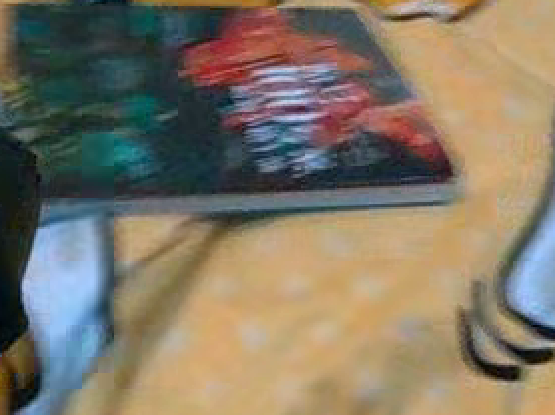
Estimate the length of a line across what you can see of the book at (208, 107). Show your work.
Real size ≈ 20.1 cm
Edge pixels: (2, 99), (425, 116)
Apparent size = √((425 − 2)² + (116 − 99)²) = 423 px
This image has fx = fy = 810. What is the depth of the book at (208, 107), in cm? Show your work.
Depth = focal length × real size / apparent size = 810 × 20.1 / 423 = 38.5 cm
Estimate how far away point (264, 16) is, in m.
0.45
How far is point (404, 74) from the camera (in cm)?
43.0
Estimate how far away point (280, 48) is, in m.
0.43
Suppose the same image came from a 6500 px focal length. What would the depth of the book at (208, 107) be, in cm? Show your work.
Depth = focal length × real size / apparent size = 6500 × 20.1 / 423 = 308.9 cm
